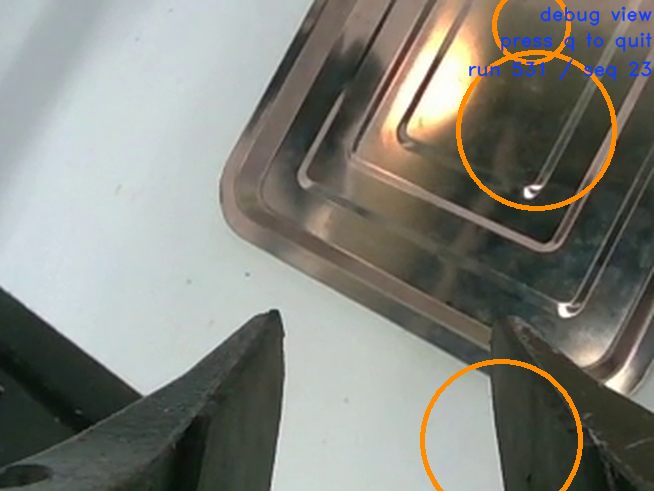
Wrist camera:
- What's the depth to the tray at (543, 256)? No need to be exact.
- 15 inches
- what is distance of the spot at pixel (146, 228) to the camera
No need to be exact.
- 19 inches
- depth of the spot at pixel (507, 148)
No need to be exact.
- 15 inches
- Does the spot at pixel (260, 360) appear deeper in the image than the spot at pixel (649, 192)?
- no
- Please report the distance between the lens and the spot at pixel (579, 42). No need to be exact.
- 15 inches
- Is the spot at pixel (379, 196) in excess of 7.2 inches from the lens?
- yes
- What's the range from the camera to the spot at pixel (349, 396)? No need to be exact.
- 16 inches
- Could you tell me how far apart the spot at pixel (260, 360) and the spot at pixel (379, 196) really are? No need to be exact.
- 12 inches
